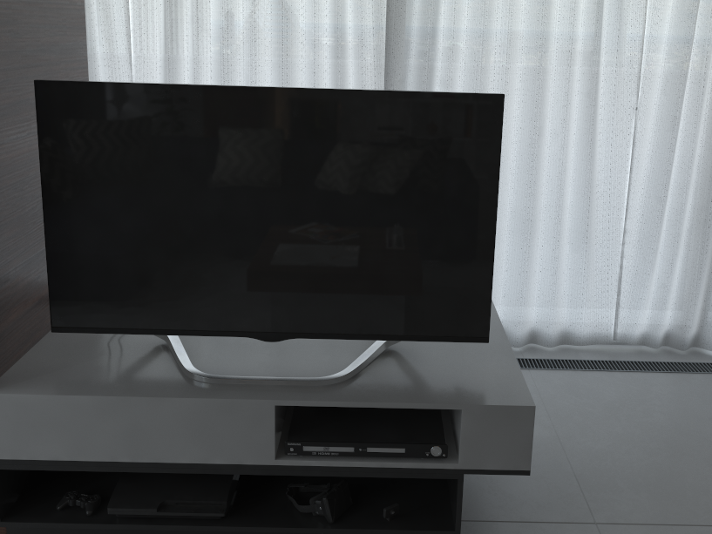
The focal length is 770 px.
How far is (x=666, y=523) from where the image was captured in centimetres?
239

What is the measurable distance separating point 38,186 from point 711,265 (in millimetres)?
2853

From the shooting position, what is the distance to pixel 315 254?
2.13m

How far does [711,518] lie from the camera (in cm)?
242

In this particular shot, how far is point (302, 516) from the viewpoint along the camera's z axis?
220 cm

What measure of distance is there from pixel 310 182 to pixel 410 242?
0.32 m

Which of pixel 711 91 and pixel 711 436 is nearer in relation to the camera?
pixel 711 436

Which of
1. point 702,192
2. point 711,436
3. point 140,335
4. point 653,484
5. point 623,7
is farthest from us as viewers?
point 702,192

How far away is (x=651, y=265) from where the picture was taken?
11.3 feet

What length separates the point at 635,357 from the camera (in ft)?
11.6

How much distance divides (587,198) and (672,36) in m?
0.79

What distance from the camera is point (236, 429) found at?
2.07 m

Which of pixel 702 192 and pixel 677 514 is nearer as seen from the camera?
pixel 677 514

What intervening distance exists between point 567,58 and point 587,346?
1.36 m

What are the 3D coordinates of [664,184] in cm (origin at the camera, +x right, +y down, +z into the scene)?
(136, -36, 333)

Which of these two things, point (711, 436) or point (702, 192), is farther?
point (702, 192)

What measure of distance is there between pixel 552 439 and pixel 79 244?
5.82 feet

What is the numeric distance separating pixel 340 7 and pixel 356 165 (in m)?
1.38

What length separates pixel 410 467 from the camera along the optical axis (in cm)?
209

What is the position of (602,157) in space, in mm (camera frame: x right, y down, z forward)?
(1101, -488, 3367)

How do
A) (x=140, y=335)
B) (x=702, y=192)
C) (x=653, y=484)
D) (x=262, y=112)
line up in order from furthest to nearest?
(x=702, y=192) > (x=653, y=484) > (x=140, y=335) > (x=262, y=112)

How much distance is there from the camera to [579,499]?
250cm

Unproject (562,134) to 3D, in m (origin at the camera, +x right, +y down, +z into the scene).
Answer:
(0.91, -0.58, 3.31)
